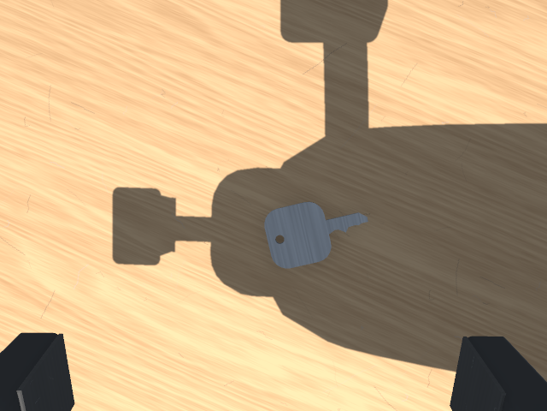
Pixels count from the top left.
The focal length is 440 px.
The key near column 303, row 233 is how far from the camera, in millimeters? Just the number.
194

From the camera, how far is the point at column 163, row 169, in millimeters? Just the number.
199

If I drew a straight line from the key near column 303, row 233 to the point at column 78, row 60, how long would it be, in millimeters? Just the number.
129

What depth does the camera see the point at column 128, row 235 at, in millimeters? Just the number.
201

